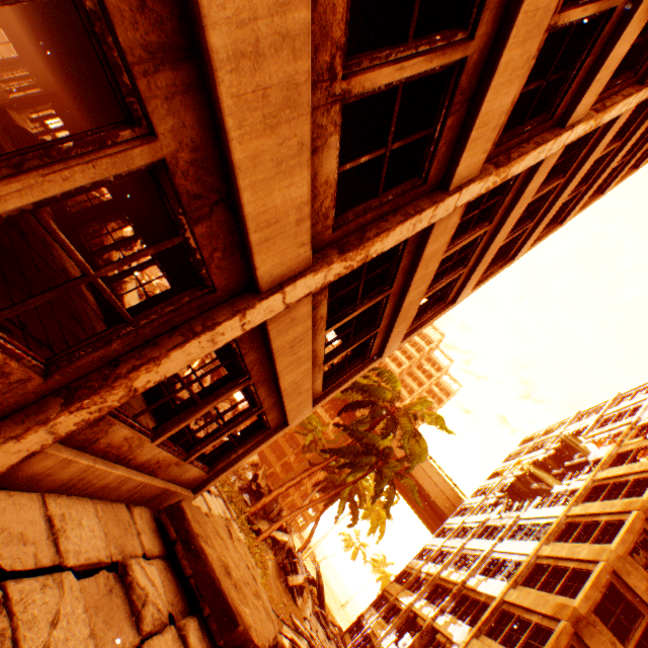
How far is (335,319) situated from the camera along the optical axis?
5551 millimetres

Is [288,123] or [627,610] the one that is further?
[627,610]

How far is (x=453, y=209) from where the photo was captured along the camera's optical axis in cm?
480

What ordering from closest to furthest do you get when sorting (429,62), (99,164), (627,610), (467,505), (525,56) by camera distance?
(99,164)
(429,62)
(525,56)
(627,610)
(467,505)

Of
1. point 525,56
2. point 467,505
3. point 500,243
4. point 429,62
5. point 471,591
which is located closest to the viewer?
point 429,62

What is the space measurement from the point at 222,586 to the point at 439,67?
695 cm

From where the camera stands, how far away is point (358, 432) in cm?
1595

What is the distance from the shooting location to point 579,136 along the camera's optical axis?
6090 millimetres

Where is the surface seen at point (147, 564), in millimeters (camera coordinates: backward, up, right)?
(-4082, -3030, -2226)

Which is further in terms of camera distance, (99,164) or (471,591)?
(471,591)

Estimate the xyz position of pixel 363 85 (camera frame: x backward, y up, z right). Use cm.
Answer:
(-260, 191, 32)

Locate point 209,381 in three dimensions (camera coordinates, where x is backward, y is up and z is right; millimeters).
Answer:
(-31125, -5496, -11040)

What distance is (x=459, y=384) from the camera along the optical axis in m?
77.0

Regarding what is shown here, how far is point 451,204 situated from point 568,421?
120 ft

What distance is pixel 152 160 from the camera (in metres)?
2.01

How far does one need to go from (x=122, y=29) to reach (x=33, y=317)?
444 centimetres

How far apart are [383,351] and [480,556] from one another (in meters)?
21.8

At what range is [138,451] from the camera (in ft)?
14.3

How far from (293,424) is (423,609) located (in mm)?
23274

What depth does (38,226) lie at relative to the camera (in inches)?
316

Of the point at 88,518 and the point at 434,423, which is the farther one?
the point at 434,423

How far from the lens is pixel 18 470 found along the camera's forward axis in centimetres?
298

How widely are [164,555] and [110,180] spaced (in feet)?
17.6
